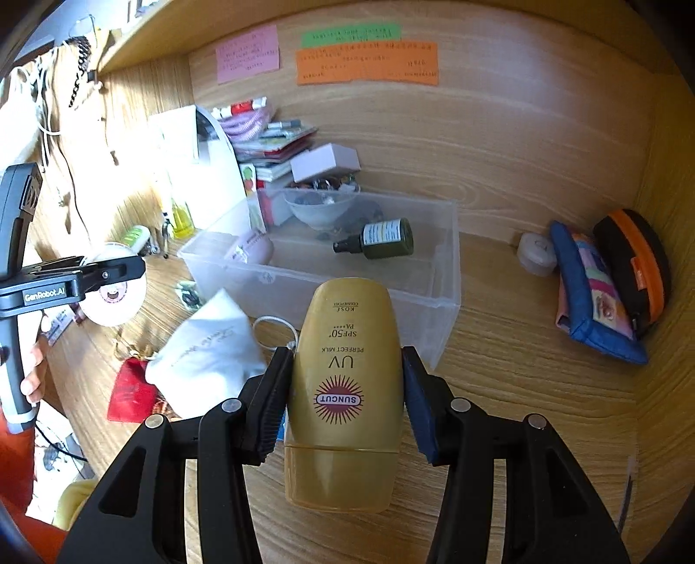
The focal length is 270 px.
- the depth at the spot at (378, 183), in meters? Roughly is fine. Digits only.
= 0.38
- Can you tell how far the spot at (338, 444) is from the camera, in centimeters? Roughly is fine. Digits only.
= 8
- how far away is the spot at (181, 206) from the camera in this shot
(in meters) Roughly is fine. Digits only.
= 0.39
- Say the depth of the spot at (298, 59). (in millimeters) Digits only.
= 291
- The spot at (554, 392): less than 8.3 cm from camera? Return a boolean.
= false
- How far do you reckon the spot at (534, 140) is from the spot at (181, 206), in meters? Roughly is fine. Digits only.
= 0.55
